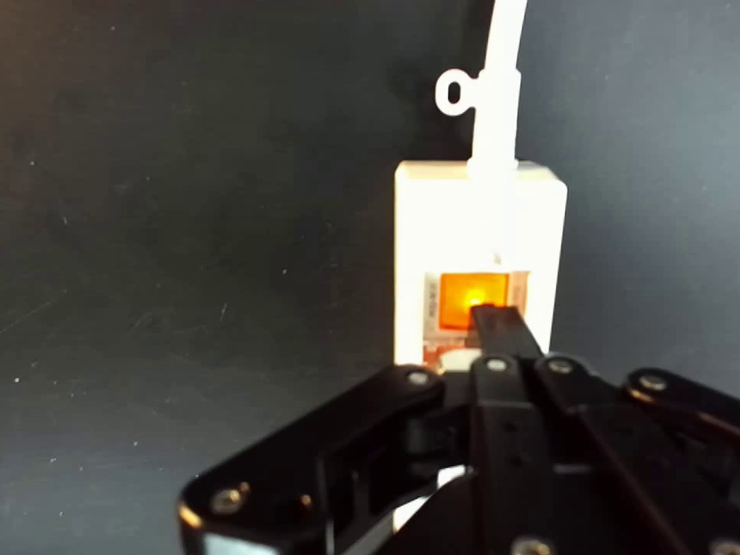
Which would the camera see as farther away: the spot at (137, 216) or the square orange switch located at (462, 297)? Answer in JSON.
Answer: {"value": "spot at (137, 216)"}
